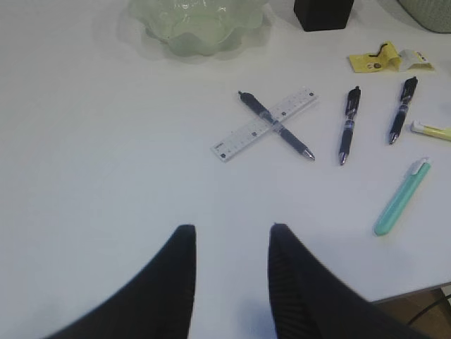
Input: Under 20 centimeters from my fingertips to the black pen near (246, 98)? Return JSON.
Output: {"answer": false}
